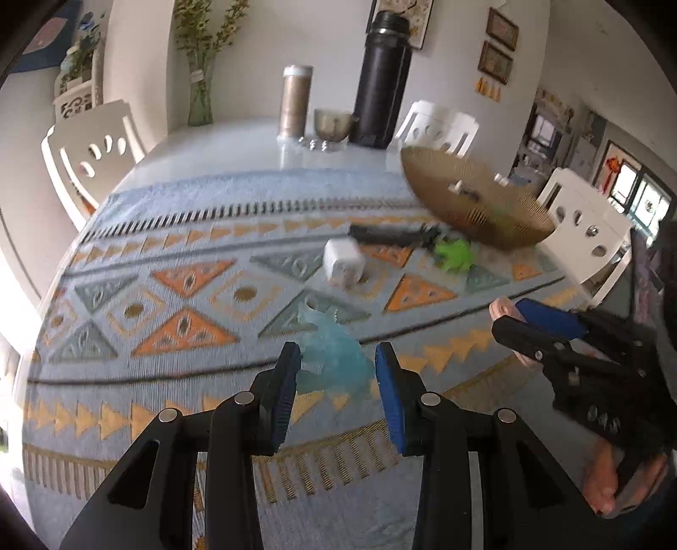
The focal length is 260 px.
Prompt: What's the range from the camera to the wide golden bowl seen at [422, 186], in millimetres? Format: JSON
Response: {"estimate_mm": 286}

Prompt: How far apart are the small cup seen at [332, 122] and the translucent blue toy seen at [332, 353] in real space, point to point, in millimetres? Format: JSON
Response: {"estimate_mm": 594}

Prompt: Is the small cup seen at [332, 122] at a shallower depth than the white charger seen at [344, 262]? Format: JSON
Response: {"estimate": false}

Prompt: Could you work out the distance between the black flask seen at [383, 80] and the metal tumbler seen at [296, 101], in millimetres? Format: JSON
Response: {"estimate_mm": 211}

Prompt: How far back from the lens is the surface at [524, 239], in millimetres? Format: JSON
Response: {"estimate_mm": 253}

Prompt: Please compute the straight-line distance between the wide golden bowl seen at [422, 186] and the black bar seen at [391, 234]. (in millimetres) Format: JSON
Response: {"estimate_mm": 79}

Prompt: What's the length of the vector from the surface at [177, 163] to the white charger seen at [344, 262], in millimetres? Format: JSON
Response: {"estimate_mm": 418}

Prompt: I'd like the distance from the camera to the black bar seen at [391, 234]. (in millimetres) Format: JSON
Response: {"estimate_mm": 273}

